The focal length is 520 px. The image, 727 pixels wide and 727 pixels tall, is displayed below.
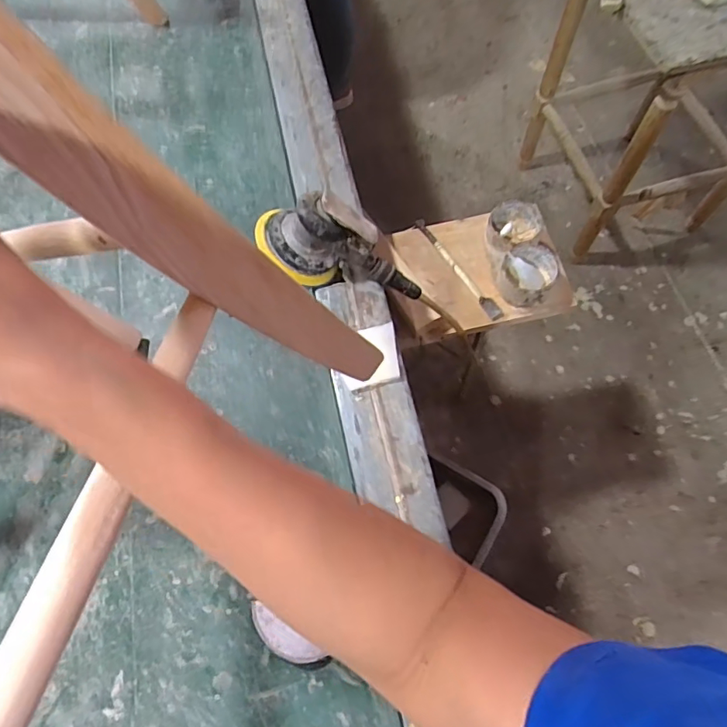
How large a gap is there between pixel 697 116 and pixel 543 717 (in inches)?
70.38

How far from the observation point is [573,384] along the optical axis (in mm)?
1306

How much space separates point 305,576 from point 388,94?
1789 millimetres

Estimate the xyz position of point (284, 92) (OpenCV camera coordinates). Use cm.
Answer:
(-12.6, -42.8, 81.4)

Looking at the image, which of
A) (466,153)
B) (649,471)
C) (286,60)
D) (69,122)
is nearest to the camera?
(69,122)

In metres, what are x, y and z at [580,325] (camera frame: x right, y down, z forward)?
(0.584, -0.103, 1.383)

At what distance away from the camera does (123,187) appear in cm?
25.6

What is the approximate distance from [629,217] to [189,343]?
152.0 centimetres

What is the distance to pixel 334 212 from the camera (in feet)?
2.027

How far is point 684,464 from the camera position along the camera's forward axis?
1191 millimetres

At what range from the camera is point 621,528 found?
3.909 ft

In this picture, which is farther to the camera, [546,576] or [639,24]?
[546,576]

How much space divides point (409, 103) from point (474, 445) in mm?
1146

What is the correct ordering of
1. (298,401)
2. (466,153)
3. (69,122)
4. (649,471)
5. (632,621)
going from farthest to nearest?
1. (466,153)
2. (649,471)
3. (632,621)
4. (298,401)
5. (69,122)

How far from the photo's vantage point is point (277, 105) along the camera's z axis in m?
0.804

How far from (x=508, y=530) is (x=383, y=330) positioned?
77.4 centimetres

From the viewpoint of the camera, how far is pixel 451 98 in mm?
1704

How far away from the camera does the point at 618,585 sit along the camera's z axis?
1153 mm

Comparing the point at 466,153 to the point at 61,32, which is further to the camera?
the point at 466,153

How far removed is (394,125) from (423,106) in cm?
12.2

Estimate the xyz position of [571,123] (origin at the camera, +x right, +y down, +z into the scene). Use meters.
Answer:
(0.667, -0.769, 1.651)

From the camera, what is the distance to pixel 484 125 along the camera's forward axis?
5.432 ft

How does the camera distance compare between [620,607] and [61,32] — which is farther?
[620,607]
